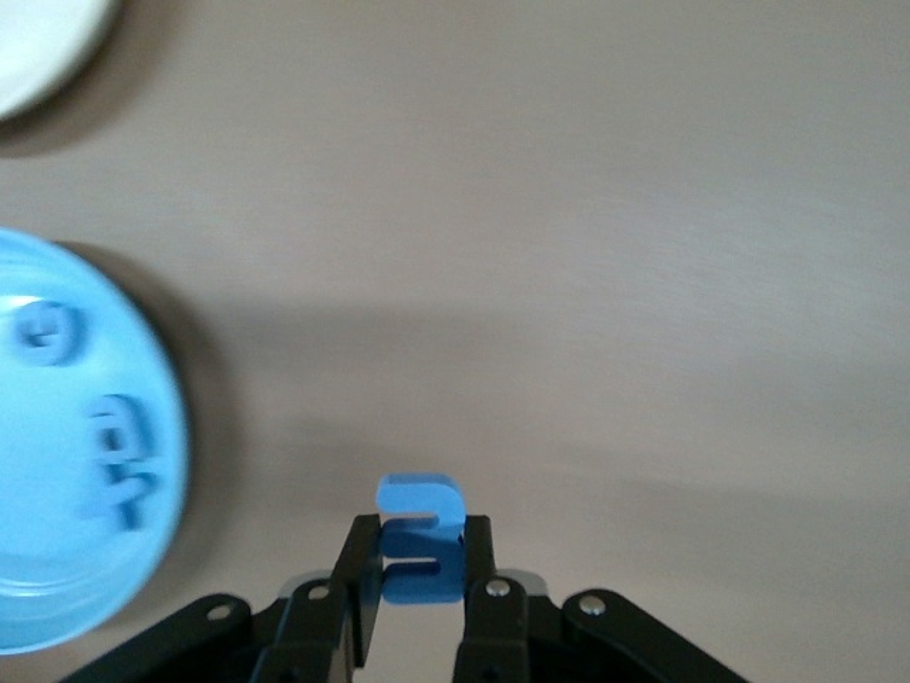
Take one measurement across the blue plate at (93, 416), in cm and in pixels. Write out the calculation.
Actual size ≈ 16.0 cm
Opposite edges: (94, 268), (94, 625)
Apparent size = 625 - 268 = 357 px
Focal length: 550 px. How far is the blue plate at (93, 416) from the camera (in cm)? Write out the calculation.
Distance = focal length × actual size / apparent size = 550 × 16.0 / 357 = 24.6 cm
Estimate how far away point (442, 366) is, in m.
0.254
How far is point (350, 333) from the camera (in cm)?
25.7
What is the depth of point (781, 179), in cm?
23.6
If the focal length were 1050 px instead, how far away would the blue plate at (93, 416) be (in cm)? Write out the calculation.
Distance = focal length × actual size / apparent size = 1050 × 16.0 / 357 = 47.1 cm
